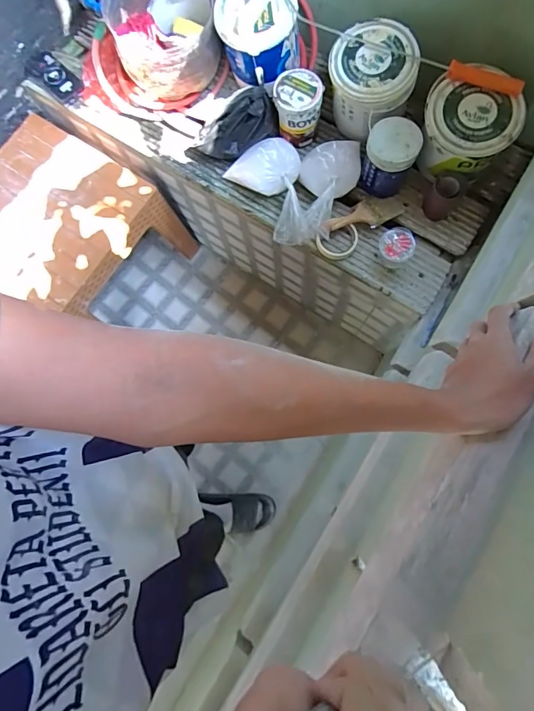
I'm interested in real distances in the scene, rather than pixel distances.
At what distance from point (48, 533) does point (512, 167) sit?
1127 mm

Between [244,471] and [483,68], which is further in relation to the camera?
[244,471]

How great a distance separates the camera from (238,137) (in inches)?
38.67

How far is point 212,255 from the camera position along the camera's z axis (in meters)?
1.627

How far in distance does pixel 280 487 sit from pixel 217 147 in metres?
1.047

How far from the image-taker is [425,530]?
40.8cm

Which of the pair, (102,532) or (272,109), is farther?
(272,109)

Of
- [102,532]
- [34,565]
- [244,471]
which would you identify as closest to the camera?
[34,565]

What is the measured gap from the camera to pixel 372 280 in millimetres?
1014

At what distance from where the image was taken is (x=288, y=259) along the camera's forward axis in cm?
119.7

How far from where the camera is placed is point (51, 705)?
0.281m

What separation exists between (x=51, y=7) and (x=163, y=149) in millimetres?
458

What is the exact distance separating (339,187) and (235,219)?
0.991 feet

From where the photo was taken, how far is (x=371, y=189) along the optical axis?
100.0 cm

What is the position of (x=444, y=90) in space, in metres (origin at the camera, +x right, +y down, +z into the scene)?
(0.359, -0.535, 0.828)

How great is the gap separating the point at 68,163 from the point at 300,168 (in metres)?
0.648

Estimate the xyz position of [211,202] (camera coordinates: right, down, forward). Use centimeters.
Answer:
(-14.4, -40.3, 111.2)

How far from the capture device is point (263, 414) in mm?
333

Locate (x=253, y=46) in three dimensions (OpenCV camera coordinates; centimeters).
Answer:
(-3.0, -68.4, 89.8)

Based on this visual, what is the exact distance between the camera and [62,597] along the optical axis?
0.318 m

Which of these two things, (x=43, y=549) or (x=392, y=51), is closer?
(x=43, y=549)

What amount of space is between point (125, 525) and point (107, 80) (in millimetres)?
1098

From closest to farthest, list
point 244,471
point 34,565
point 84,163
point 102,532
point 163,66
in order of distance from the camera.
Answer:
point 34,565
point 102,532
point 163,66
point 84,163
point 244,471
